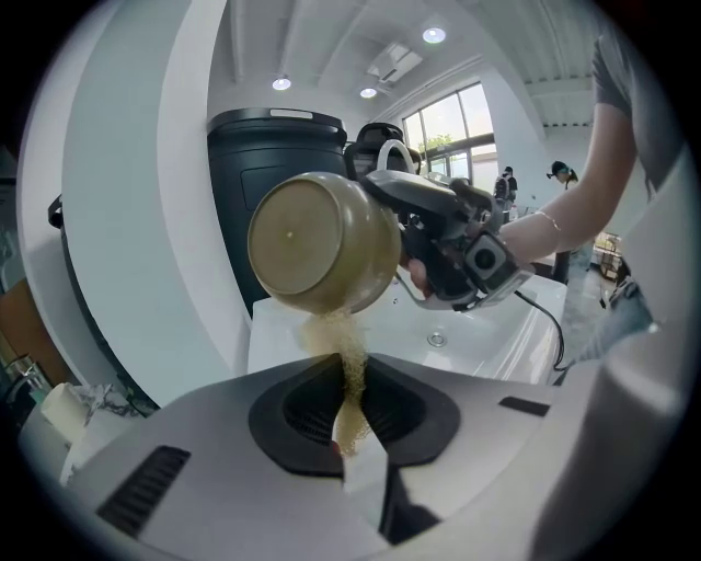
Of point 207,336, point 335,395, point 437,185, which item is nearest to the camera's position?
point 335,395

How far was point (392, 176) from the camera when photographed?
104mm

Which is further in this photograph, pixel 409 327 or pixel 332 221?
pixel 409 327

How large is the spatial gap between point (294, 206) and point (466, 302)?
0.534 feet

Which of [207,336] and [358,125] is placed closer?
[207,336]

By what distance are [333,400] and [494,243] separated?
0.168 meters

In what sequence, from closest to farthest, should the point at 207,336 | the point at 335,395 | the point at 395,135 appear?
the point at 335,395 < the point at 207,336 < the point at 395,135

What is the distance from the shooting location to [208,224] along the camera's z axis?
0.268m

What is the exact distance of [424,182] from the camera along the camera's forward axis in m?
0.112

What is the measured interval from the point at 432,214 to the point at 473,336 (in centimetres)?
40.4

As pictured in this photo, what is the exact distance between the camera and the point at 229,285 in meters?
0.327

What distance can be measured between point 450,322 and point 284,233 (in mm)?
463

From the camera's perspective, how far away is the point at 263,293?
0.491m

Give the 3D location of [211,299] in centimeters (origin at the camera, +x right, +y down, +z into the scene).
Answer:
(-22.3, 4.0, 22.4)

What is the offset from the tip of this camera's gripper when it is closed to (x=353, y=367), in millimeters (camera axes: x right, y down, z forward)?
(-5, 2, -19)

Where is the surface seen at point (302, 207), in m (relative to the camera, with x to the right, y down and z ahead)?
(-0.023, -0.035, 0.080)

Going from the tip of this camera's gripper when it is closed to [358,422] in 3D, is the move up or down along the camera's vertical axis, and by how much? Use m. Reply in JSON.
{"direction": "down", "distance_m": 0.051}

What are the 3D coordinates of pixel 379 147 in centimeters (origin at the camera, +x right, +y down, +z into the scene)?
(15.5, -63.1, 68.4)

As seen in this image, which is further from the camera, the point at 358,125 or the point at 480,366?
the point at 358,125

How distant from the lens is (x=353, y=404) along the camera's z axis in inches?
3.74

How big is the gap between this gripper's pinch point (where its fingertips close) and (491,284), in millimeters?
125

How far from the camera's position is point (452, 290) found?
0.428ft

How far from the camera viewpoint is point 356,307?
9.9 centimetres

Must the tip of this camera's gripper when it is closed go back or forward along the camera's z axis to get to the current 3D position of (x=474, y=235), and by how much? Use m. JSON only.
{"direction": "forward", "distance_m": 0.021}

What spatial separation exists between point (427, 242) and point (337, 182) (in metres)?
0.108

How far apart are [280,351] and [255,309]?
0.517 ft

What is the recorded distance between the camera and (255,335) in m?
0.283
